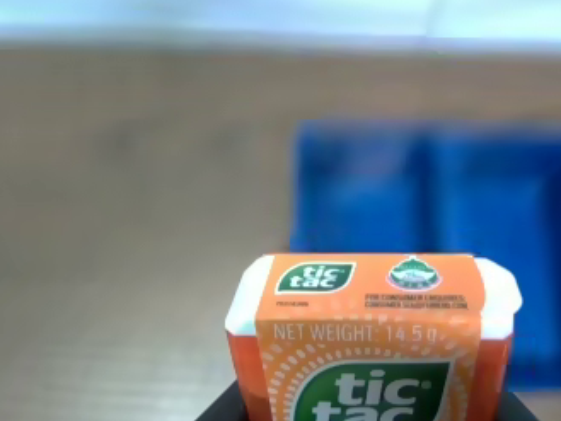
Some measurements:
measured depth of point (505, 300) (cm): 6.8
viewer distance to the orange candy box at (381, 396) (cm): 7.1
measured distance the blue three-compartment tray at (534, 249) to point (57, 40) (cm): 42.6
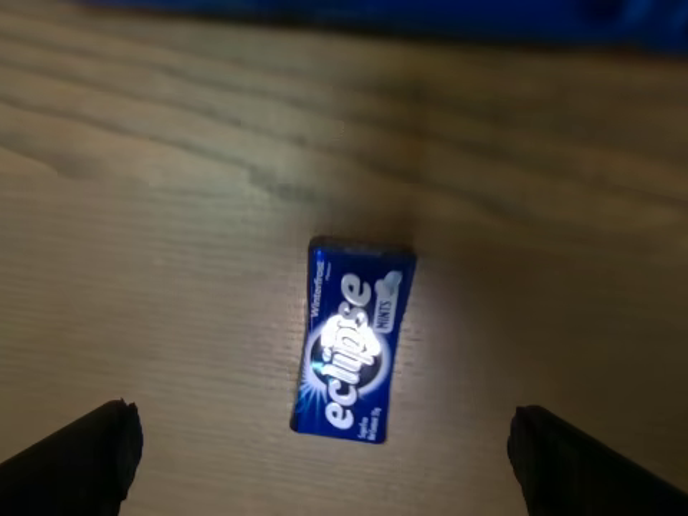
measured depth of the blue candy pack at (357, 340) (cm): 17.0
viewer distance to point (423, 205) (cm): 18.5
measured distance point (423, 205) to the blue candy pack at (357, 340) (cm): 5.9
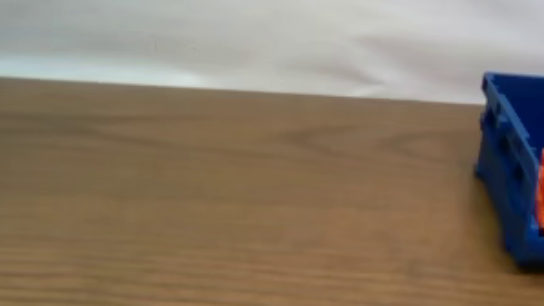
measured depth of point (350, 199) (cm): 44.8
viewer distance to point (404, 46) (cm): 58.4
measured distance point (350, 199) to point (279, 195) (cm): 5.4
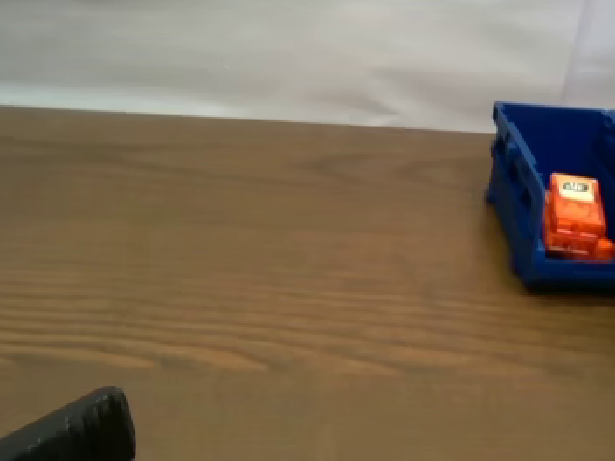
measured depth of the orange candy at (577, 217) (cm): 37.9
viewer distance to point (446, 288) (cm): 38.4
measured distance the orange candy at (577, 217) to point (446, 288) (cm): 10.8
